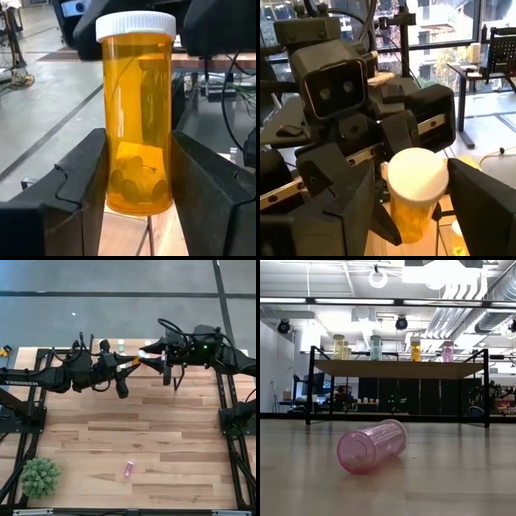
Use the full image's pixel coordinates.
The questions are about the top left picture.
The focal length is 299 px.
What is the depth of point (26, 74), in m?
4.09
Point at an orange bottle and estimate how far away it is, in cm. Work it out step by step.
Pixel: (138, 108)
Edges: (135, 11), (135, 216)
Size in pixels = 216 - 11 = 205 px
Physical size ~ 6.3 cm
Depth = focal length * physical size / size in pixels = 299 * 6.3 / 205 = 9.2 cm
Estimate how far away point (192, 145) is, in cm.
9.1
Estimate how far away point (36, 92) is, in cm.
372.0
